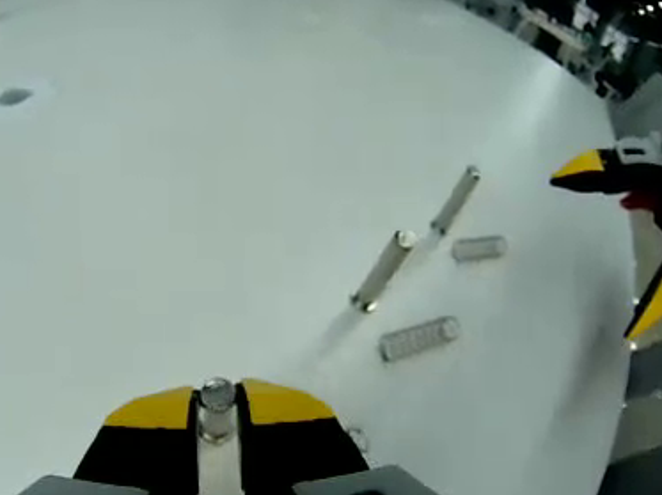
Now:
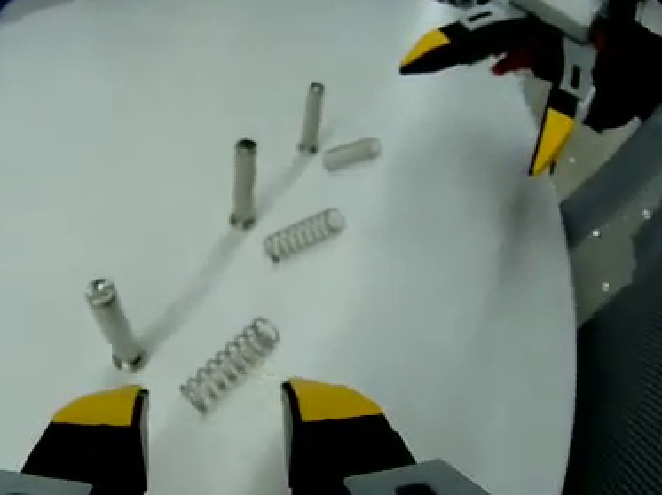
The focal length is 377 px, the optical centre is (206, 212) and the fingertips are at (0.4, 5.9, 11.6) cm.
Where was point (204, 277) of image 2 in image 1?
[310, 356]
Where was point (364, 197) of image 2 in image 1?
[479, 301]
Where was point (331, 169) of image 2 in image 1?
[457, 260]
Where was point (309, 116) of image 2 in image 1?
[453, 200]
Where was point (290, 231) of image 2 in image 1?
[407, 333]
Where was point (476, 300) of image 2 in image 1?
[533, 434]
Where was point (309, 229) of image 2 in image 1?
[424, 334]
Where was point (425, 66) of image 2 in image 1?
[572, 184]
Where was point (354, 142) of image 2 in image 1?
[484, 237]
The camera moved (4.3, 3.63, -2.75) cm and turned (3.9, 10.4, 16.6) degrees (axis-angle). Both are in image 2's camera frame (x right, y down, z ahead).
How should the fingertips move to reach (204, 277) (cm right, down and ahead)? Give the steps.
In image 1: (310, 356)
Lens distortion: too large to triangulate
Depth ≈ 20.7 cm
Right of the camera = (x − centre x) × depth / focal length = (204 − 206) × 20.7 / 377 = -0.1 cm
Down from the camera = (y − centre y) × depth / focal length = (277 − 212) × 20.7 / 377 = 3.6 cm
From the fingertips = (right, down, depth) − fingertips = (-0.1, 3.6, 20.7) − (0.4, 5.9, 11.6) = (-0.5, -2.3, 9.1) cm
Between the fingers? no
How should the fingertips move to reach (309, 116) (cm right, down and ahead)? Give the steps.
In image 1: (453, 200)
Lens distortion: too large to triangulate
Depth ≈ 27.4 cm
Right of the camera ≈ 7.9 cm
Down from the camera ≈ -7.3 cm
From the fingertips = (right, down, depth) − fingertips = (7.9, -7.3, 27.4) − (0.4, 5.9, 11.6) = (7.5, -13.2, 15.8) cm
Between the fingers? no
